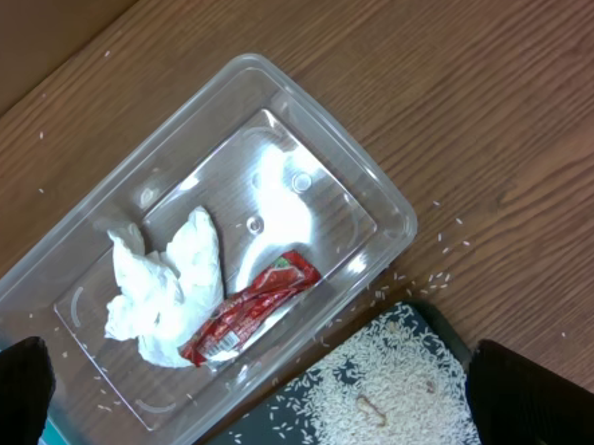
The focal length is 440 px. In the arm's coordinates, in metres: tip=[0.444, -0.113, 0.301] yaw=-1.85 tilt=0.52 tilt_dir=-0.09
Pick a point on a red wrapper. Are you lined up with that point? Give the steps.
Red wrapper: at (290, 276)
Going straight down, the gripper lands at: (295, 268)
Gap right in the image ≈ -0.004 m
Gap up in the image ≈ -0.007 m
Image right, in the arm's axes = (cos(yaw), sin(yaw)) = (cos(-1.85), sin(-1.85)) = (-0.276, -0.961)
Image up, in the arm's axes = (-sin(yaw), cos(yaw)) = (0.961, -0.276)
Move = gap right × image right + gap up × image up = -0.004 × (-0.276, -0.961) + (-0.007) × (0.961, -0.276) = (-0.006, 0.006) m
Target = tip + move = (0.444, -0.113) + (-0.006, 0.006) = (0.438, -0.107) m
Length of the move = √((-0.006)² + 0.006²) = 0.008 m
Lined up (within 0.02 m)? 0.008 < 0.02, so yes
